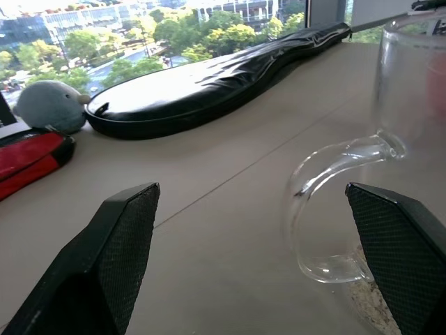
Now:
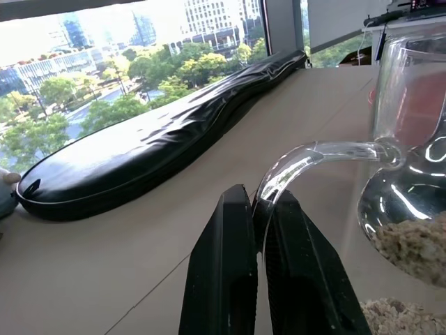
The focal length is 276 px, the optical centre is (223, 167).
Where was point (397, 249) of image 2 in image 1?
on the gripper
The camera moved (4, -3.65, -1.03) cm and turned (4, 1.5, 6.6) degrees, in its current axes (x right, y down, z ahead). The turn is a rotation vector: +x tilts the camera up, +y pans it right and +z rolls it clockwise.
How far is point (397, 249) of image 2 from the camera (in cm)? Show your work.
Match in image 1: it moves with the camera, so can't triangulate
Estimated depth ~ 10.5 cm
